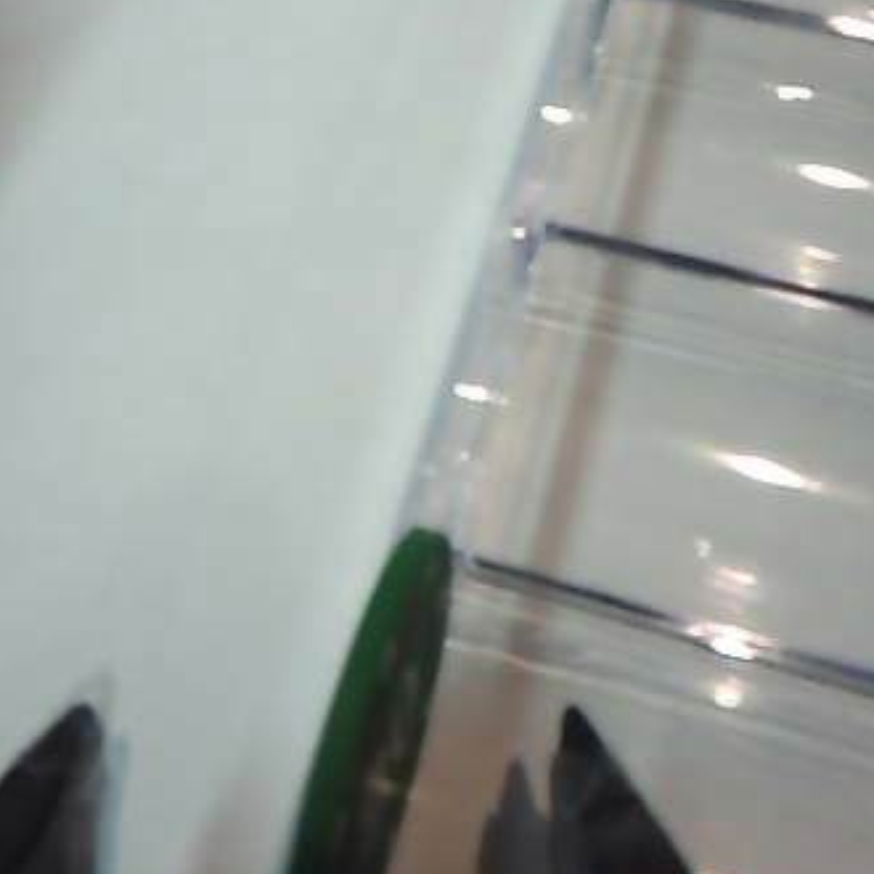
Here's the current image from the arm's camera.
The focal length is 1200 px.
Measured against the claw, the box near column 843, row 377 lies right.
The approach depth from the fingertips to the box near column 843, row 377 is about 2.2 in.
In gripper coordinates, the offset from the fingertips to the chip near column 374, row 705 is 0.2 in to the right, 0.3 in up and 0.1 in back.
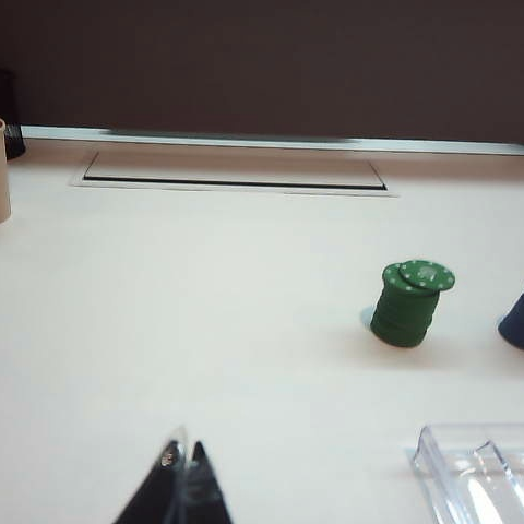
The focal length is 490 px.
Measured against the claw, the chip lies right.
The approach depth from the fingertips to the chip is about 9.6 in.
